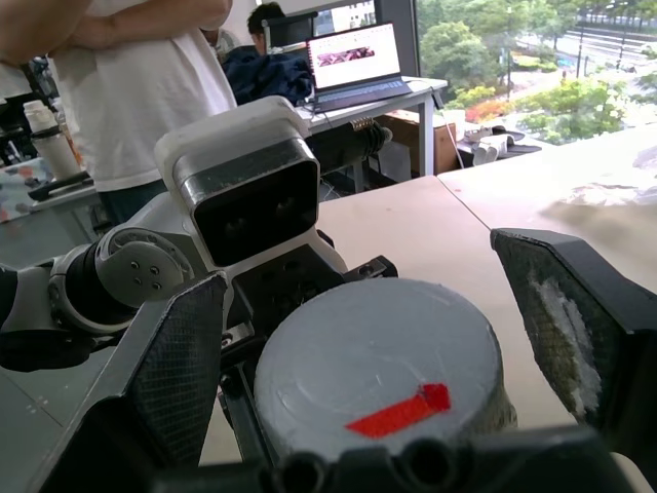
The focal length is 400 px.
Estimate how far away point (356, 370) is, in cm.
7.6
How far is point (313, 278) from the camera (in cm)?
15.3
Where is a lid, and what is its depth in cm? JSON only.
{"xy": [375, 358], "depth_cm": 7.7}
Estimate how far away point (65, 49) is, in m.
0.83
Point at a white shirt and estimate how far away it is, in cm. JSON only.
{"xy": [133, 72], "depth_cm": 86.4}
